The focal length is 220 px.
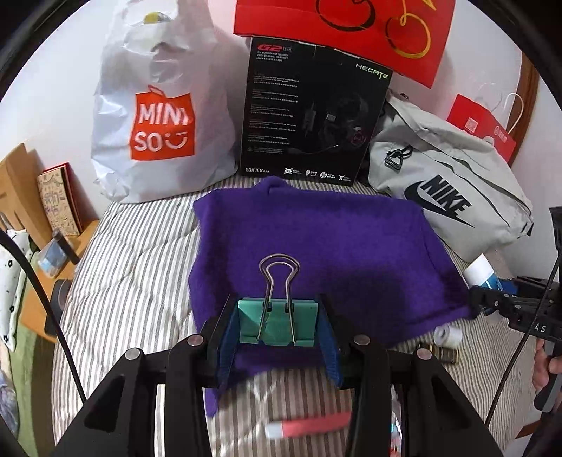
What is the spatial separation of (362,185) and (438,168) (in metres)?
0.162

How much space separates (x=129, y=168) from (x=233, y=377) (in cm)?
27.9

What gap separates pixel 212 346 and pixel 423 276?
0.985 ft

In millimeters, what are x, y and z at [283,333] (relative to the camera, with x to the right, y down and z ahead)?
(3, 47, 106)

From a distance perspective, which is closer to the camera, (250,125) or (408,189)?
(250,125)

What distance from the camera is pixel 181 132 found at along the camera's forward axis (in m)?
0.204

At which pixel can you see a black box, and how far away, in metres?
(309, 113), 0.274 metres

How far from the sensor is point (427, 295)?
239 millimetres

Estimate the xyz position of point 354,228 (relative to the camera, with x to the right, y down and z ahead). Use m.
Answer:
(0.113, -0.023, 0.301)

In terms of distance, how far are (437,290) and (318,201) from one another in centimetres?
22.1

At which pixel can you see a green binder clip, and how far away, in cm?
(278,322), 10.6 cm

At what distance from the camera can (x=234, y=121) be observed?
293 mm

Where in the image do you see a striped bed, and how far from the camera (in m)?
(141, 281), 0.212 m

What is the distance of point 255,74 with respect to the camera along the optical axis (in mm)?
222

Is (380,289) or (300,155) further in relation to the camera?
(300,155)

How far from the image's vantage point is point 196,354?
0.219 feet

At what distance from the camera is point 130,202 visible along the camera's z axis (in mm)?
281

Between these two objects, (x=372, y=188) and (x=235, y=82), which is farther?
(x=372, y=188)

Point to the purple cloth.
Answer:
[316,239]

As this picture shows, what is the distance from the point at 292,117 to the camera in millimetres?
279

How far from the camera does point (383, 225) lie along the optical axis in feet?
1.032
